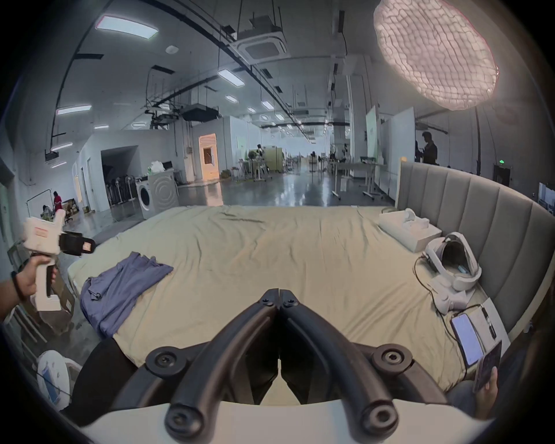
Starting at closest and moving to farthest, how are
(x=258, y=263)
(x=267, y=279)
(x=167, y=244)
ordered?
(x=267, y=279) < (x=258, y=263) < (x=167, y=244)

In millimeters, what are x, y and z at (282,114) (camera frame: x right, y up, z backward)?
(249, 4965, -6567)

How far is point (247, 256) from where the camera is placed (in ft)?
1.985

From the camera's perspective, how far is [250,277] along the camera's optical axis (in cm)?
49.6

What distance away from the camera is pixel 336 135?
20.631ft

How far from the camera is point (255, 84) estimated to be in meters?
5.177

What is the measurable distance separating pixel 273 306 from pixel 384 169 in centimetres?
433.8

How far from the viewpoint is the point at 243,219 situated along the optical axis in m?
0.967

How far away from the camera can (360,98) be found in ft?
14.101

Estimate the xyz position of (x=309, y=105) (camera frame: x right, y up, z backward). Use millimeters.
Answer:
(1466, 5370, -6235)

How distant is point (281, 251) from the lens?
2.067ft

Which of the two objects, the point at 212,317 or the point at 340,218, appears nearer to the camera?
the point at 212,317

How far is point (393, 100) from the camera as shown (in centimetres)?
408.4

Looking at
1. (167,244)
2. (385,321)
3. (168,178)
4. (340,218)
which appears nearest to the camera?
(385,321)

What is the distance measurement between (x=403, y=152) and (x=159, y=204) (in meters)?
4.382

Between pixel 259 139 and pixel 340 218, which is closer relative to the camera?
pixel 340 218

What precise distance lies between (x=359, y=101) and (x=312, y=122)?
248.3 centimetres

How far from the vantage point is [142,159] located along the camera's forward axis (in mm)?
4960

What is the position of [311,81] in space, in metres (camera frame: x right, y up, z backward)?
(1.476, 6.061, -5.289)

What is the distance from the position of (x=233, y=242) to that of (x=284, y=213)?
0.428 m

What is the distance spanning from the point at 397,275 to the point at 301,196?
3.145 meters

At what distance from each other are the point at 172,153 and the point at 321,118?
714.0 centimetres

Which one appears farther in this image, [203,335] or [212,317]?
[212,317]
